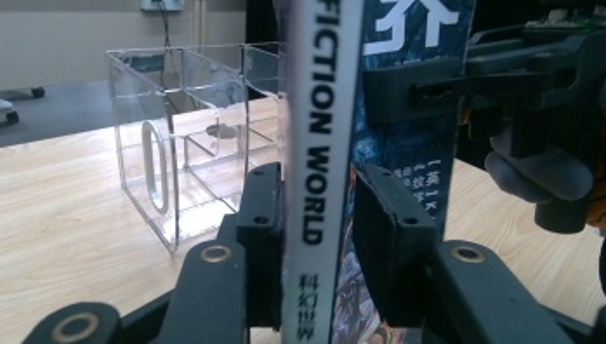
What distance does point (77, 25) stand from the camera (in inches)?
51.19

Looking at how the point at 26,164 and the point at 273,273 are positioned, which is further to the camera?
the point at 26,164

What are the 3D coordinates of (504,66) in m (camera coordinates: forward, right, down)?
(0.163, 0.084, -0.044)

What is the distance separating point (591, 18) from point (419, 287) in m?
0.177

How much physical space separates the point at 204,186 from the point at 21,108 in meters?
1.907

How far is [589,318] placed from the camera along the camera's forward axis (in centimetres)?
34.0

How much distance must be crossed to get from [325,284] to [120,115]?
33.2 cm

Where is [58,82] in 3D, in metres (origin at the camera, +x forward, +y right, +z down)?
(1.350, -0.917, -0.335)

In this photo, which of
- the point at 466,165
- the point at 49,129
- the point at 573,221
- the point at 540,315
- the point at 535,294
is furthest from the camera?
the point at 49,129

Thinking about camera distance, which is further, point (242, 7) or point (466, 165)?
point (242, 7)

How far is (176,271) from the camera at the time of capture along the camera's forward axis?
1.003ft

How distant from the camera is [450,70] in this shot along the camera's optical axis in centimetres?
16.4

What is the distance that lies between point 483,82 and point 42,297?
0.313 metres

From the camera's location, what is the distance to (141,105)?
0.297 metres

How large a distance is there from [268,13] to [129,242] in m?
1.285

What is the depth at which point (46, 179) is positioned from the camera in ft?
1.268

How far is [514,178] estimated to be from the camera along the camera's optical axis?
0.687 ft

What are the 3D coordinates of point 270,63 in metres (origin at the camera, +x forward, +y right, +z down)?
(0.446, -0.040, -0.129)

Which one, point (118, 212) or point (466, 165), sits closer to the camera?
point (118, 212)

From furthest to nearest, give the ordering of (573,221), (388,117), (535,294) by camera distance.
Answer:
(535,294) → (573,221) → (388,117)

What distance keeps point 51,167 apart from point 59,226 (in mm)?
114

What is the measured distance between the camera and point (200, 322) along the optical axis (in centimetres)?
5.2

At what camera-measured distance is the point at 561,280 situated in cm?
37.9
